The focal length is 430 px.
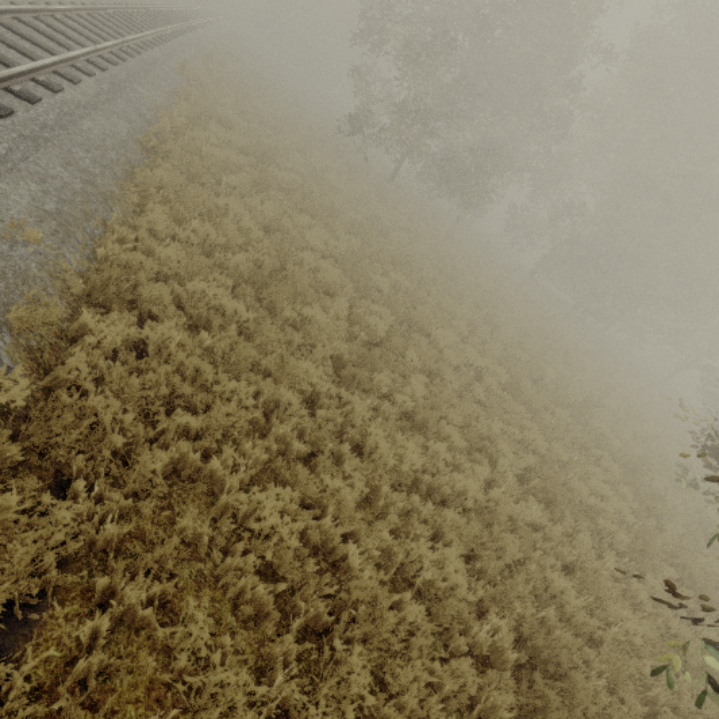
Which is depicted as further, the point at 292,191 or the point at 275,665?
the point at 292,191

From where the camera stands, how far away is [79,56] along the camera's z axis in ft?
34.0

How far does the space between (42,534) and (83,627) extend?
804mm

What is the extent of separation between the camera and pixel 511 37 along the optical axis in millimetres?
24511

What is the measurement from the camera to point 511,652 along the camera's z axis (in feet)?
16.1

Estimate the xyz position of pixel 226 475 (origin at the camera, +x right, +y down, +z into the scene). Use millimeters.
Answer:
(-1420, 1233, 4495)

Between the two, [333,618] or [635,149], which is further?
[635,149]

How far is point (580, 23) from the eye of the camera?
23.1 m

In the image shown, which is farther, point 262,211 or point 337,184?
point 337,184

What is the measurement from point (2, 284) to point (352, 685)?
509 centimetres

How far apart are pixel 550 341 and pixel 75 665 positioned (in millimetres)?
21326

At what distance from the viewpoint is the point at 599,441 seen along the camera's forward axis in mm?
12447

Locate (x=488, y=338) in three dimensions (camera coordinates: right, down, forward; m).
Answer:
(4.24, -0.67, 14.57)

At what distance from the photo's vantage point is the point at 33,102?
24.0 ft

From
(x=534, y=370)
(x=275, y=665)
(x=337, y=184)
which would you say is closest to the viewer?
(x=275, y=665)

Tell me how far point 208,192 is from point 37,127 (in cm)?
362

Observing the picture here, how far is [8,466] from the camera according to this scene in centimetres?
348

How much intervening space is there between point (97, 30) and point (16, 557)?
1765cm

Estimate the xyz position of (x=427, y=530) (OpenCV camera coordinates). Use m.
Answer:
(0.93, 2.36, 5.93)

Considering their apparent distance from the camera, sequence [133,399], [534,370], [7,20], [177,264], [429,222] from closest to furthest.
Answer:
[133,399] → [177,264] → [7,20] → [534,370] → [429,222]

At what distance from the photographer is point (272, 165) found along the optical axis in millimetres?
15398

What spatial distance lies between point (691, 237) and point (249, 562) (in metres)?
32.2

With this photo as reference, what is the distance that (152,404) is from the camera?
476cm
